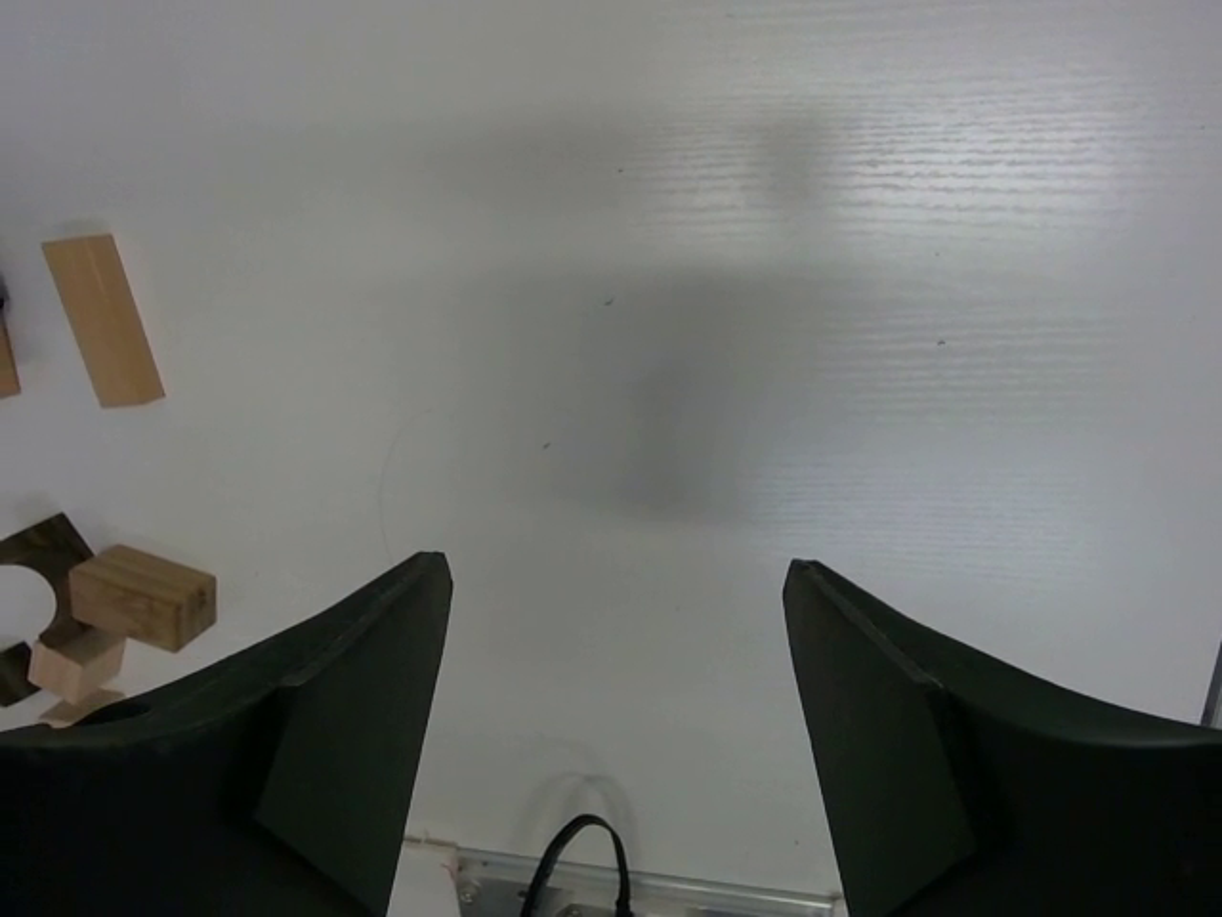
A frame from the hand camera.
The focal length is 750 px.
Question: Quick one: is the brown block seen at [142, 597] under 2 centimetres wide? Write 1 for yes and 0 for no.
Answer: 0

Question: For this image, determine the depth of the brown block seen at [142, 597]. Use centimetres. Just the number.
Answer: 36.1

